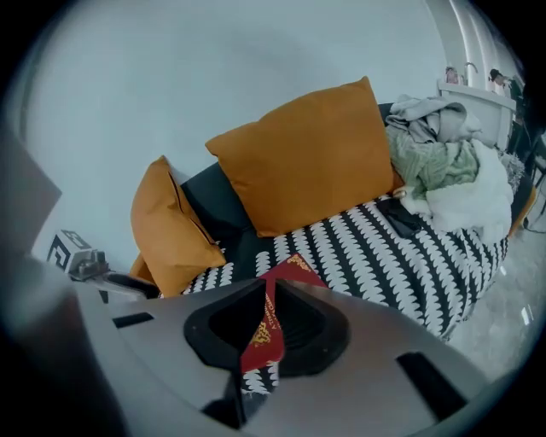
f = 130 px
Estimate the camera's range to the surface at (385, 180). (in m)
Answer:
It's roughly 0.327 m from the lens.
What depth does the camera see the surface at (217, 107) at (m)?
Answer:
0.364 m.
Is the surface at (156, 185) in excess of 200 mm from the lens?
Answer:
yep
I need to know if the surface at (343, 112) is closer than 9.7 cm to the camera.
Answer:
nope
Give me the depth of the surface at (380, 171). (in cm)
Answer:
Approximately 31.3 cm.
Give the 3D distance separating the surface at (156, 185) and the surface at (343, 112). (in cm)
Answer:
It's about 66.1 cm.
